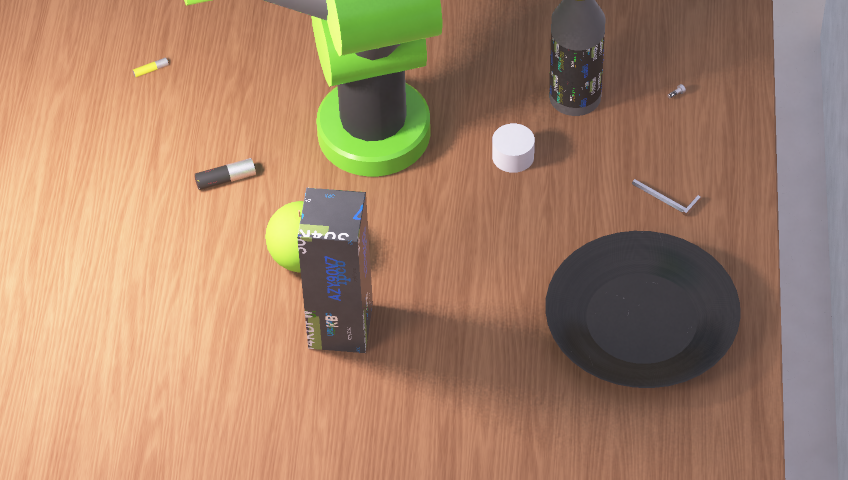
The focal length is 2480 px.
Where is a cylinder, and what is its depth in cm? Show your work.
Position in the image: (513, 148)
Edges: (513, 124), (513, 172)
Span in the image = 172 - 124 = 48 px
True span: about 5.8 cm
Depth = focal length * true span / span in the image = 2480 * 5.8 / 48 = 299.7 cm
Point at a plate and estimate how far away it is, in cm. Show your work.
Position in the image: (642, 309)
Edges: (545, 309), (739, 309)
Span in the image = 739 - 545 = 194 px
True span: about 21.7 cm
Depth = focal length * true span / span in the image = 2480 * 21.7 / 194 = 277.4 cm
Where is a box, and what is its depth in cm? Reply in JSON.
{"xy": [335, 269], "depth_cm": 266.9}
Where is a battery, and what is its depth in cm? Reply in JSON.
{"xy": [150, 67], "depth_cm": 304.6}
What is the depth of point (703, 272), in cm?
282.8
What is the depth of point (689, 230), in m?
2.88
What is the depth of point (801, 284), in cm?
381.0
